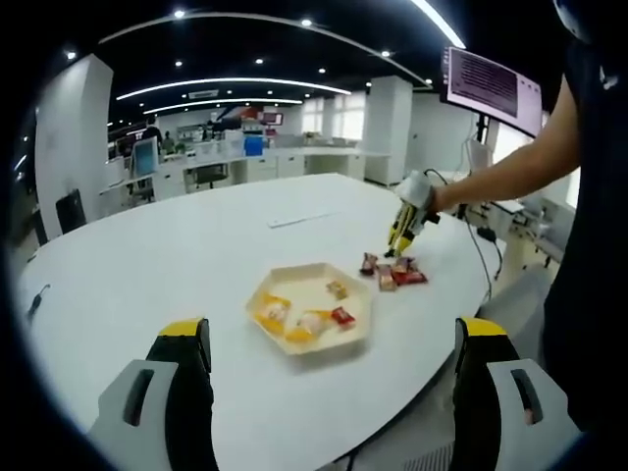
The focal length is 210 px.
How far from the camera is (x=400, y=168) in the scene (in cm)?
448.3

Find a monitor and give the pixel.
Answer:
(491, 83)

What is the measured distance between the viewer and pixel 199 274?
407 mm

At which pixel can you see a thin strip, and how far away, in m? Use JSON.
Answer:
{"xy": [304, 219], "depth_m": 0.715}

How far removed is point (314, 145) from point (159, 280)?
4652mm

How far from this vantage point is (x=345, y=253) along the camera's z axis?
0.54 meters

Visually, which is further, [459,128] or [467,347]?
[459,128]

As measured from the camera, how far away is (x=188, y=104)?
14.956 feet

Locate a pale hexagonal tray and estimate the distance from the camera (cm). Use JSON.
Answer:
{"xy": [263, 290], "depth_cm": 35.8}

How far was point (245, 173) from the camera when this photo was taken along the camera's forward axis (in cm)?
239.2

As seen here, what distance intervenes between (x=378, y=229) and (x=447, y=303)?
1.188 feet

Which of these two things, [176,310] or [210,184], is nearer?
[176,310]

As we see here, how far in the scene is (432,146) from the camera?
13.439ft

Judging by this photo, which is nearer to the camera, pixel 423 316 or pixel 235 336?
pixel 235 336

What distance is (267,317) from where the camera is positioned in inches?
12.06

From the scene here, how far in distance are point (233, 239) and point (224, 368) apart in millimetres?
396

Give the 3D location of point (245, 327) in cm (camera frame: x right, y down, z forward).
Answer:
(-14.0, 15.9, 30.6)

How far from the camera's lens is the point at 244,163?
2359 mm

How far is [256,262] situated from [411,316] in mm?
364

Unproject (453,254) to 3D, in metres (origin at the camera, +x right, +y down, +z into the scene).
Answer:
(0.389, 0.066, 0.559)

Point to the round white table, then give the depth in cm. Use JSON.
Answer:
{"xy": [196, 245], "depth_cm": 50.8}
